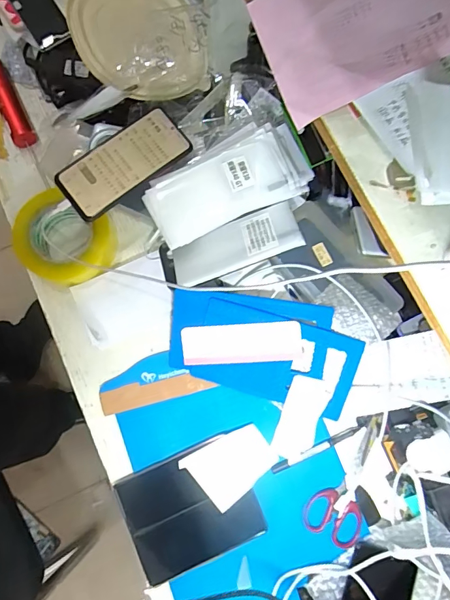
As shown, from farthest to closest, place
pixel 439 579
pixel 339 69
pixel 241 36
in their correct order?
pixel 241 36, pixel 439 579, pixel 339 69

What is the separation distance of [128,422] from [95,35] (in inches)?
21.77

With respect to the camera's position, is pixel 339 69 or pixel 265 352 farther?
pixel 265 352

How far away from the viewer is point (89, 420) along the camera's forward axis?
563 mm

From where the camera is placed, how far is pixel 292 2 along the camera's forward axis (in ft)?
1.210

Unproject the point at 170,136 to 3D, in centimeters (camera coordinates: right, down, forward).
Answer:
(-7.1, -21.1, 53.3)

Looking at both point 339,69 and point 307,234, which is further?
point 307,234

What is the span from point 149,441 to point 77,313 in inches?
7.84

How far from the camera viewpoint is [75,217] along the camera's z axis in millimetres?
611

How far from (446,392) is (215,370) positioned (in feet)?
0.943

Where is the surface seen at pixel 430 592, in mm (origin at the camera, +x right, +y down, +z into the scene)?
(245, 349, 517)

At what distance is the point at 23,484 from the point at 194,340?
3.517 ft

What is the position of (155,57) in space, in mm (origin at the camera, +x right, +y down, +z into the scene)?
(-84, -293, 495)

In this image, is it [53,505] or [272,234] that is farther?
[53,505]

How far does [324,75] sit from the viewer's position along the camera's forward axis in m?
0.362

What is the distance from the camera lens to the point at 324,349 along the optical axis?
534 millimetres

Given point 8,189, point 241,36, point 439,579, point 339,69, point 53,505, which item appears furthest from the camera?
point 53,505

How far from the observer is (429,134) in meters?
0.315

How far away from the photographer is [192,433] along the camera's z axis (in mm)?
560

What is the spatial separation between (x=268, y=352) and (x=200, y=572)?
281 mm

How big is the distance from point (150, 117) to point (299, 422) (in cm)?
44.2

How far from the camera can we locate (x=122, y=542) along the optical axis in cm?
130.4

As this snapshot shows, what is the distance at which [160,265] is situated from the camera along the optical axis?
1.926 ft
